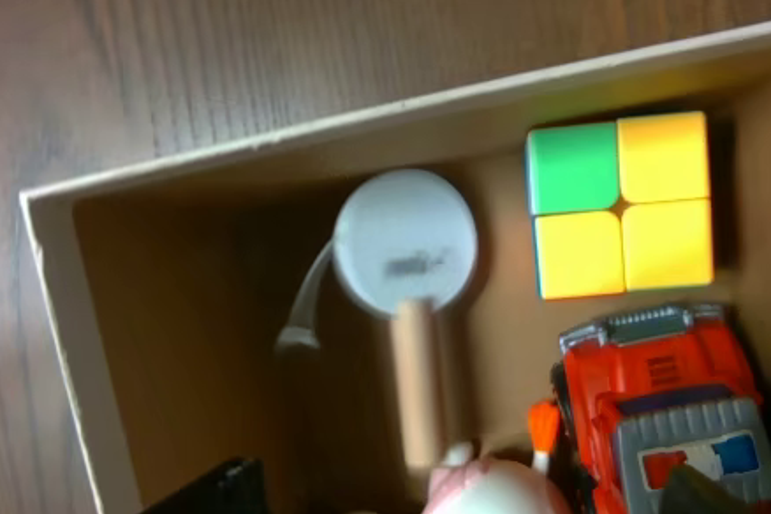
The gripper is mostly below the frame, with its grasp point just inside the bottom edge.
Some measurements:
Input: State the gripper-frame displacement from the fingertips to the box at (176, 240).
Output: 9.1 centimetres left, 1.2 centimetres up and 10.2 centimetres forward.
